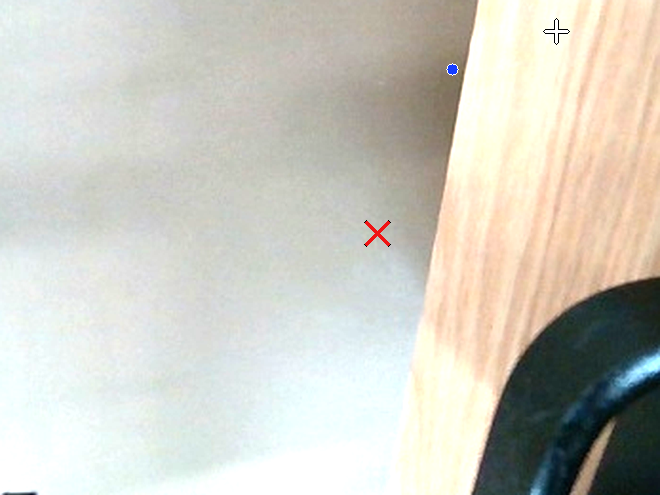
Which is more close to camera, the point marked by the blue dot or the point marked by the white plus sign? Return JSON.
{"answer": "point marked by the white plus sign"}
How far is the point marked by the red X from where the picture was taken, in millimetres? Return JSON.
{"answer_mm": 404}
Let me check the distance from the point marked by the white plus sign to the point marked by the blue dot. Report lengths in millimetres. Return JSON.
{"answer_mm": 215}
